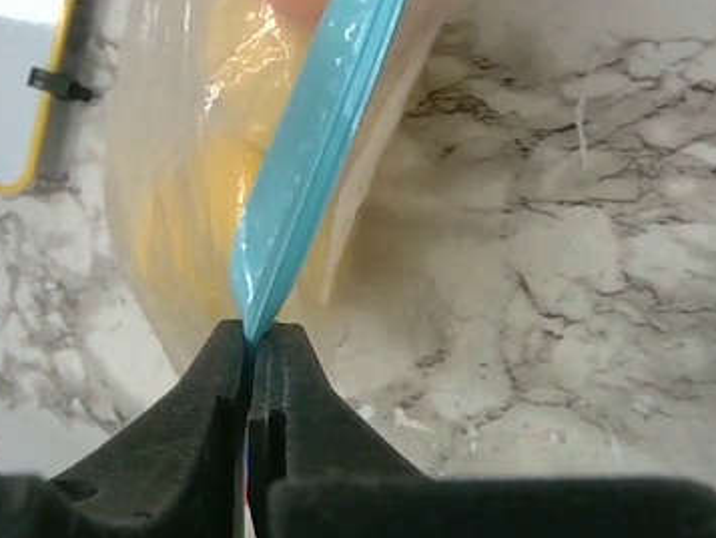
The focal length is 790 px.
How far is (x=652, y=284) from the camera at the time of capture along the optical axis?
26.5cm

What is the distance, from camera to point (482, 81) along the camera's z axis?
0.31 metres

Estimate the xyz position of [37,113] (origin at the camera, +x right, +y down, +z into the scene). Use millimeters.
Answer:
(-213, -103, 504)

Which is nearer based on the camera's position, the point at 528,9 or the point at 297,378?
the point at 297,378

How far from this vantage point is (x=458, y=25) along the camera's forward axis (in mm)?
321

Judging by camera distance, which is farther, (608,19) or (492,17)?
(492,17)

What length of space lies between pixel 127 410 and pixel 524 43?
1.015 ft

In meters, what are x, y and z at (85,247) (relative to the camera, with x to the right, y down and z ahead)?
(-0.180, -0.014, 0.509)

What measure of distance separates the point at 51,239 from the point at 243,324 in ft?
1.48

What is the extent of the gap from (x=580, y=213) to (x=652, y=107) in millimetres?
42

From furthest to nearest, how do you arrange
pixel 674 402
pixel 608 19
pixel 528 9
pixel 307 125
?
1. pixel 528 9
2. pixel 608 19
3. pixel 674 402
4. pixel 307 125

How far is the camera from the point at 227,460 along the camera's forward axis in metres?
0.08

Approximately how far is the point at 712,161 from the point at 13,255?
1.625ft

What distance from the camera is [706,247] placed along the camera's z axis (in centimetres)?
25.4

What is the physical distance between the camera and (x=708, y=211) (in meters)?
0.26

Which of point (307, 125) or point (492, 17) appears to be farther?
point (492, 17)

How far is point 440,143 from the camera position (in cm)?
32.4

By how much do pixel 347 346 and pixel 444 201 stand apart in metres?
0.08

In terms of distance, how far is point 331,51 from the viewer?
131 mm

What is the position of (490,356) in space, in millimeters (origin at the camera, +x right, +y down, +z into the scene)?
(49, 33, 304)

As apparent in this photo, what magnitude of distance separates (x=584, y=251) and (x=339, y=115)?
0.17 m

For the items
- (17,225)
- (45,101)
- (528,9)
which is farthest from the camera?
(17,225)

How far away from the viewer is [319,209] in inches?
5.32
